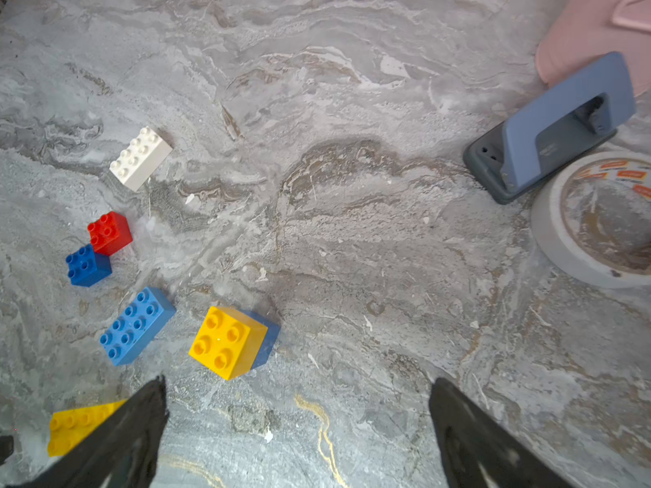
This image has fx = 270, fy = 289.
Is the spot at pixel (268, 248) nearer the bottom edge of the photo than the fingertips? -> No.
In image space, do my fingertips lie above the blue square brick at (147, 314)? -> No.
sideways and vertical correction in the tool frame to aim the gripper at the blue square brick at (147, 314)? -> The sideways and vertical offset from the gripper's axis to the blue square brick at (147, 314) is 14 cm to the left and 8 cm down.
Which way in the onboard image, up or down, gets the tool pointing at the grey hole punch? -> Direction: up.
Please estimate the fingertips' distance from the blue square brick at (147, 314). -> 21 cm away.
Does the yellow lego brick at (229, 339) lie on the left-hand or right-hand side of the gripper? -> Left, as far as I can tell.
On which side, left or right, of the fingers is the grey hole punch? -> That's right.
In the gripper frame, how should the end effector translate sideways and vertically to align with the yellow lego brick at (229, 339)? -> Move the gripper 4 cm to the left and 4 cm down.
